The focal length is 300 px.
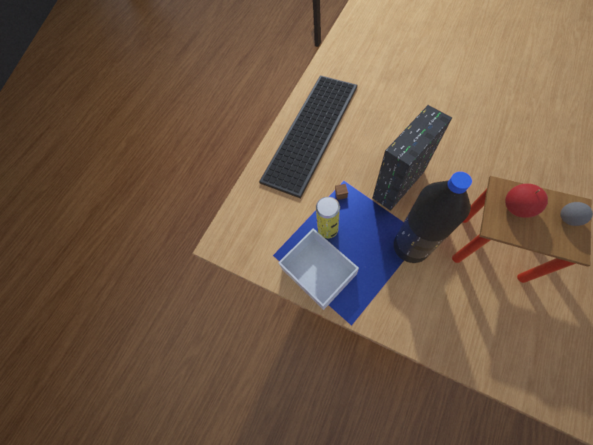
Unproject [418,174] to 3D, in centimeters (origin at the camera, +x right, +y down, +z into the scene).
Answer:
(31.0, -12.2, 77.3)

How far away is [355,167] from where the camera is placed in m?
0.858

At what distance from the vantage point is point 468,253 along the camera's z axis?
0.658 m

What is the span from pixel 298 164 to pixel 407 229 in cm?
37.0

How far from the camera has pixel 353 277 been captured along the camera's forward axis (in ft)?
2.394

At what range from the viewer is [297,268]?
2.474ft

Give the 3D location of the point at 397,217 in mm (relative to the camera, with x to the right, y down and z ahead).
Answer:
(261, -12, 785)

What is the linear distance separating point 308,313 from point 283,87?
5.377 feet

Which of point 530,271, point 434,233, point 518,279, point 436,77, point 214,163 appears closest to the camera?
point 434,233

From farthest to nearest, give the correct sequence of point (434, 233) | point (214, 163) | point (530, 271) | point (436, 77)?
point (214, 163) > point (436, 77) > point (530, 271) > point (434, 233)

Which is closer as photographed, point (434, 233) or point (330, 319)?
point (434, 233)

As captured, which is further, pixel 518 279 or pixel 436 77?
pixel 436 77

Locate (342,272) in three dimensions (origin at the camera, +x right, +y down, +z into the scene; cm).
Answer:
(11.3, 12.2, 73.9)

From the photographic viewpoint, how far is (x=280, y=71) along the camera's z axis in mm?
2338

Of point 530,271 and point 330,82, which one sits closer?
point 530,271

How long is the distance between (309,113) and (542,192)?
624mm

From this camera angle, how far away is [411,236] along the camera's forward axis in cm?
62.2

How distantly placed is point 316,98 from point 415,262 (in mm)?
579

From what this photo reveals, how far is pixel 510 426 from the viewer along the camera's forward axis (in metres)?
1.331

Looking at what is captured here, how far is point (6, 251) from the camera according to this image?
1945 mm

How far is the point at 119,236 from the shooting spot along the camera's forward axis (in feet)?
6.243

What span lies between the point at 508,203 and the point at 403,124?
43.4cm

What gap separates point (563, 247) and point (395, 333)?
1.162 feet
